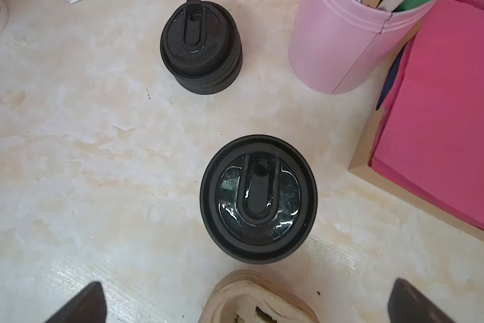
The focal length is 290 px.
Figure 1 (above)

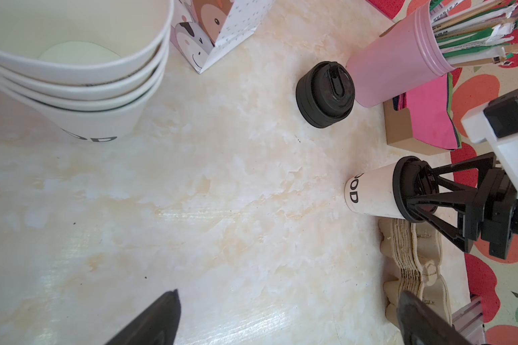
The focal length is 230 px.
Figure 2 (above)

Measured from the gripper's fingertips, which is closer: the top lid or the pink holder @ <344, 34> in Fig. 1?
pink holder
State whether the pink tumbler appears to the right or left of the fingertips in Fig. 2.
right
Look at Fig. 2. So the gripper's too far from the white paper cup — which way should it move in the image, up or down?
up
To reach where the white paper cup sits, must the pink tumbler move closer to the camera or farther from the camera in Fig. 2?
closer
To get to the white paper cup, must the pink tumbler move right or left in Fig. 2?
left
